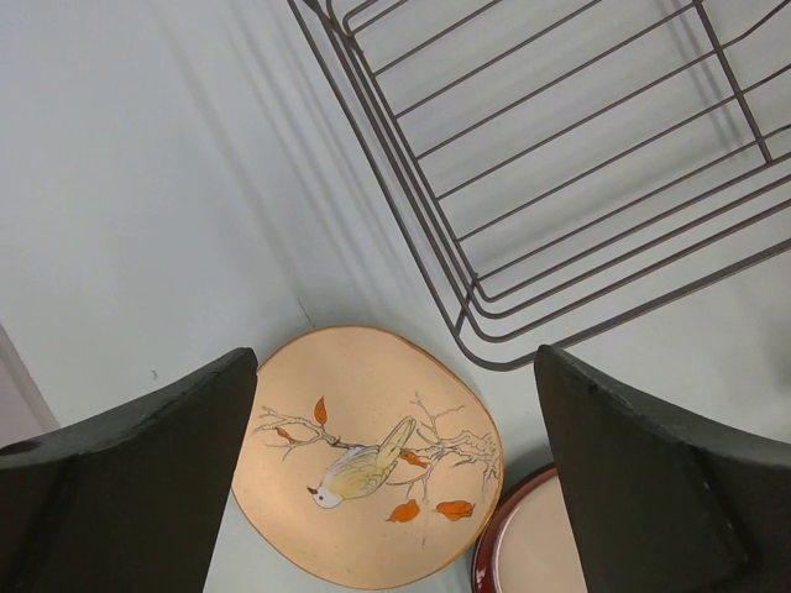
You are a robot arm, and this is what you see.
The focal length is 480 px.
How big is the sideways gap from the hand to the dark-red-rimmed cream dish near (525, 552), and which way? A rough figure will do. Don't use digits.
Right: ten centimetres

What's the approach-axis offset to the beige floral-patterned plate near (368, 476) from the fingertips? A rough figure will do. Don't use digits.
Five centimetres

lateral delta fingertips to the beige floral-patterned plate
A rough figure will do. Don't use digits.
Left: two centimetres

